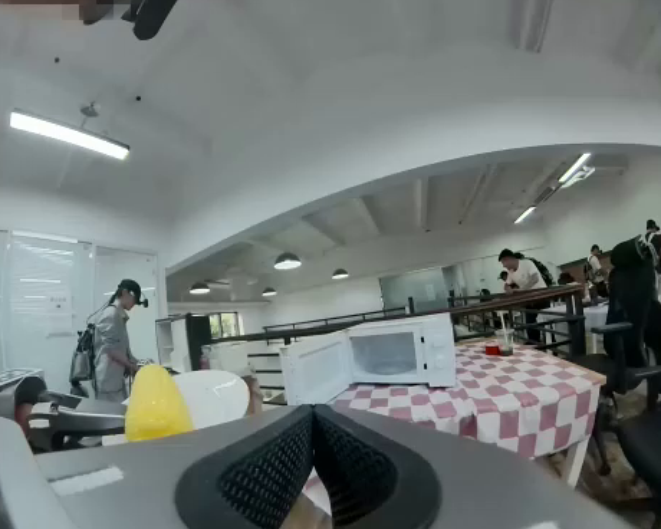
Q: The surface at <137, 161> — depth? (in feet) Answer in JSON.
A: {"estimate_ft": 7.4}
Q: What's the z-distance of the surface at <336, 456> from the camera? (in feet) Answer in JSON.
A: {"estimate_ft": 0.2}
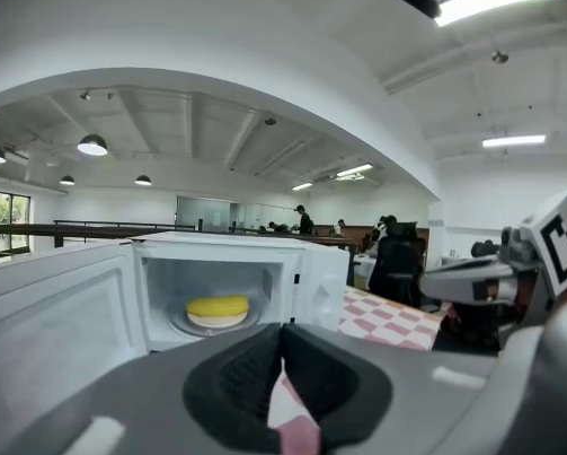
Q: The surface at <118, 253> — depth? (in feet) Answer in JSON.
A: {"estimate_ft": 0.6}
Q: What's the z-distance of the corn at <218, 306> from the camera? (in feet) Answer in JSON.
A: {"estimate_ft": 1.2}
